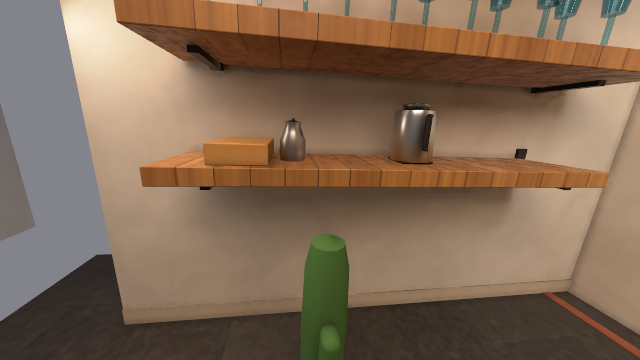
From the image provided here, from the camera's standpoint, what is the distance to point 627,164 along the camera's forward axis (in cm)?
144.1

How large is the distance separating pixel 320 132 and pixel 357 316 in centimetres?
116.8

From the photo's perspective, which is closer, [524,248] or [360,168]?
[360,168]

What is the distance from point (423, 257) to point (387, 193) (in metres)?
0.54

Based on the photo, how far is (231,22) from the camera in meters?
0.67

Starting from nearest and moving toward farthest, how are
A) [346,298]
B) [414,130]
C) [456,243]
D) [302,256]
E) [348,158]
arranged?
[346,298] < [414,130] < [348,158] < [302,256] < [456,243]

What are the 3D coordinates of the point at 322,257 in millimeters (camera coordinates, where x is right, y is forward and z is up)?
(7, 622, -214)

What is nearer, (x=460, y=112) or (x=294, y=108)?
(x=294, y=108)

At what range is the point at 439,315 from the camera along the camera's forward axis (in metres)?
1.47

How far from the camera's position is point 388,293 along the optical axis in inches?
59.60

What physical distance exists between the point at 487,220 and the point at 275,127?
147.7cm

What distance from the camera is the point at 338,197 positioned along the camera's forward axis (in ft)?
4.28

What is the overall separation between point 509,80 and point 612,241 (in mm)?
1399

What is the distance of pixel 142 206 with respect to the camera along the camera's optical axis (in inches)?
45.98

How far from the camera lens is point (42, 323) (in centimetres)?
129.4

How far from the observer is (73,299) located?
1469 mm

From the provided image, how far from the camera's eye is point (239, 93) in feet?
3.61

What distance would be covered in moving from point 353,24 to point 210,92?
734 millimetres

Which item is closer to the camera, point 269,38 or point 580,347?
point 269,38

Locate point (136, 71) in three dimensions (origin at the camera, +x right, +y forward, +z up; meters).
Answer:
(-0.830, 1.019, 0.491)

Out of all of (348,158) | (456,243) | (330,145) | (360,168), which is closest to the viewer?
(360,168)

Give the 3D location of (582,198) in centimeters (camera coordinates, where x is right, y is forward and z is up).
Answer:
(180.8, 155.2, -12.7)

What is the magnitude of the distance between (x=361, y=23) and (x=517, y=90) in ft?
3.79
